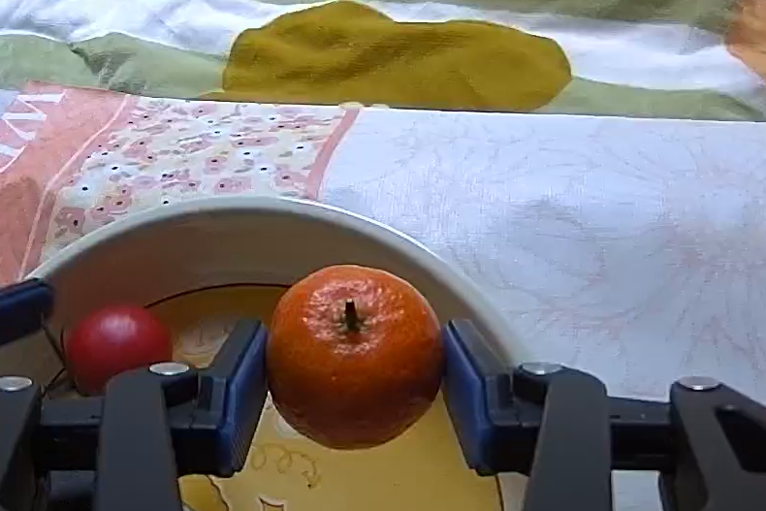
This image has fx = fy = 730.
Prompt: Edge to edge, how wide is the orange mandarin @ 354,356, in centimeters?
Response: About 3.3 centimeters

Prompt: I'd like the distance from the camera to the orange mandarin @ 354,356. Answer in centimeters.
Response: About 12.5 centimeters

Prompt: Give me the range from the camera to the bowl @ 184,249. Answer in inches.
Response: About 8.8 inches

